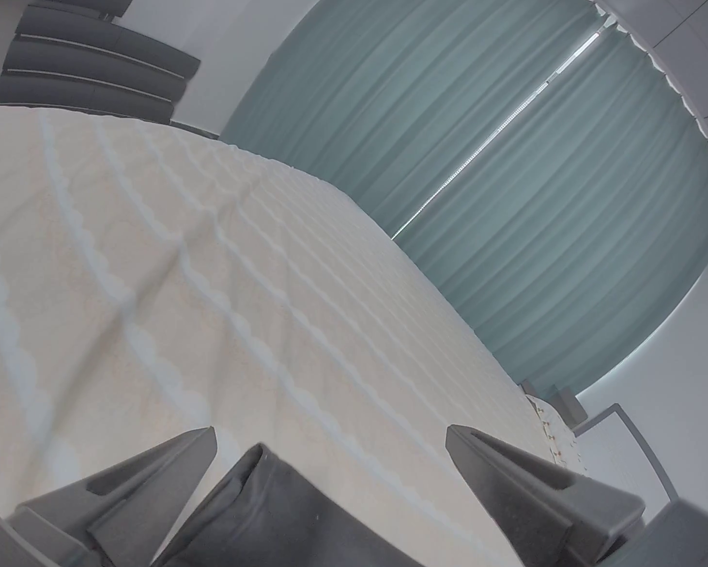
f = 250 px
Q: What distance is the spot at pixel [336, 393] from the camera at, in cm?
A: 22.4 cm.
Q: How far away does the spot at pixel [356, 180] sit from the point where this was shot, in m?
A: 1.566 m.
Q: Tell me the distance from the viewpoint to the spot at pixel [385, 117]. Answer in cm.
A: 143.9 cm.
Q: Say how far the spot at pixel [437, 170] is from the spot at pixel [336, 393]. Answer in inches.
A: 58.9 in.
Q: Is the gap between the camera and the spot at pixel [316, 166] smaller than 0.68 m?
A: No.
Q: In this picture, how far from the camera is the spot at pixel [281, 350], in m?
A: 0.212 m.
